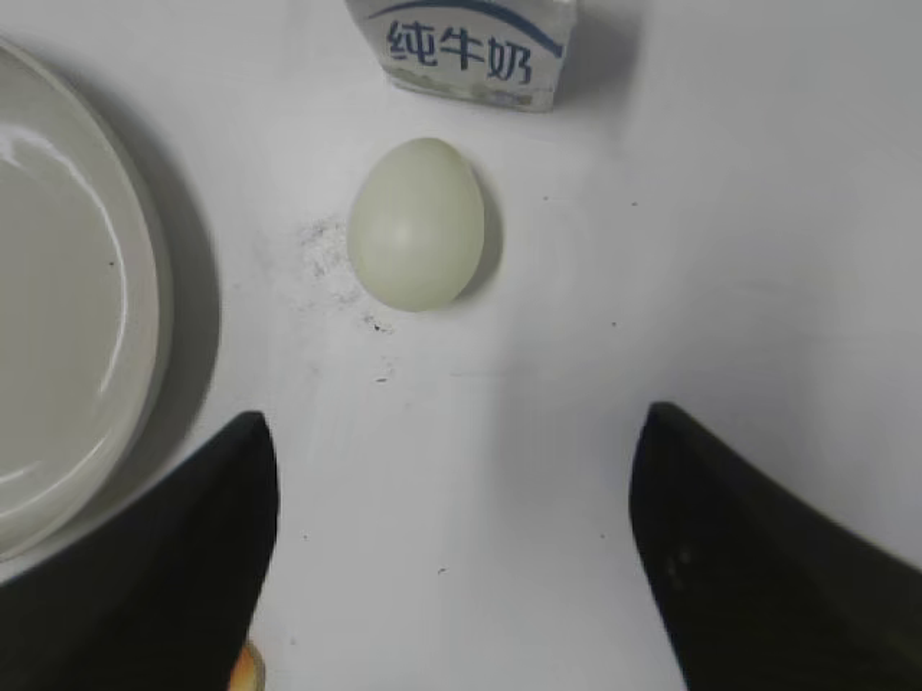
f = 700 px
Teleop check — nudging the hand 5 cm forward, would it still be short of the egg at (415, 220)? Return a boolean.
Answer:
True
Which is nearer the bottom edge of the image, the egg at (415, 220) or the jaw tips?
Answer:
The jaw tips
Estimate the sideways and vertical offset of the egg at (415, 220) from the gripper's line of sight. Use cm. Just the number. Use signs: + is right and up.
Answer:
[-1.1, +1.0]
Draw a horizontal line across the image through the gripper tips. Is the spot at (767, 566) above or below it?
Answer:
Below
